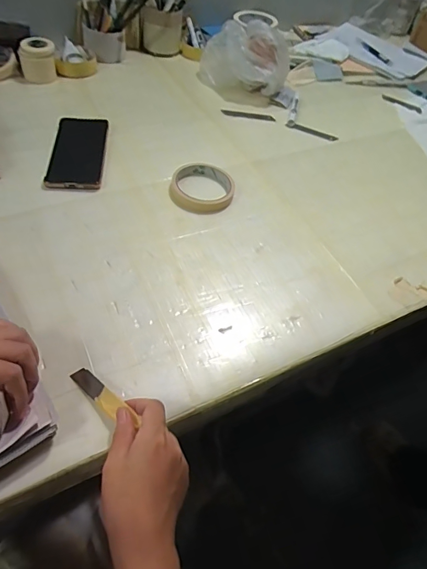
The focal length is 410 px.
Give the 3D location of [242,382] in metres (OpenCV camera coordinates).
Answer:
(0.030, 0.104, 0.434)

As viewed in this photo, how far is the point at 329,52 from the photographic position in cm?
95.8

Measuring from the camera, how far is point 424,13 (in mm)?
990

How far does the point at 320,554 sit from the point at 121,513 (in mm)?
1003

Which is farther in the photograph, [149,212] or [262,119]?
[262,119]

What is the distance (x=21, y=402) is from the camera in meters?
0.34

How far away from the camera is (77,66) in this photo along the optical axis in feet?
2.81

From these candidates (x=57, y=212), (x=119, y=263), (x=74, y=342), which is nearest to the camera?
(x=74, y=342)

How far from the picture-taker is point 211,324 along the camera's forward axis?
47.4cm

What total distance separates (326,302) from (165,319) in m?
0.20

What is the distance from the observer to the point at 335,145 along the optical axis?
2.440 feet

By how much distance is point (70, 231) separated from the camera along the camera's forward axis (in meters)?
0.55

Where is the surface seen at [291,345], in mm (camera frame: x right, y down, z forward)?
(88, 70, 467)

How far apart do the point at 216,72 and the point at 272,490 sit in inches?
41.43

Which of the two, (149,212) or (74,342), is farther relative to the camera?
(149,212)

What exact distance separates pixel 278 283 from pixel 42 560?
40.5cm

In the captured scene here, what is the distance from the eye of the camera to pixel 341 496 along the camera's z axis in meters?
1.10

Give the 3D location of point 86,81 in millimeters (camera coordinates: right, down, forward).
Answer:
(-263, -420, 850)

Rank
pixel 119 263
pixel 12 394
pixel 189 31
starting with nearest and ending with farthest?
1. pixel 12 394
2. pixel 119 263
3. pixel 189 31

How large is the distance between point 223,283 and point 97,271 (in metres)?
0.15

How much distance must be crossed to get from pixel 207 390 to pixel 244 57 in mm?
624

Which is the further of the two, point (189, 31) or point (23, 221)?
point (189, 31)

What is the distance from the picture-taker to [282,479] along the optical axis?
1.12 meters
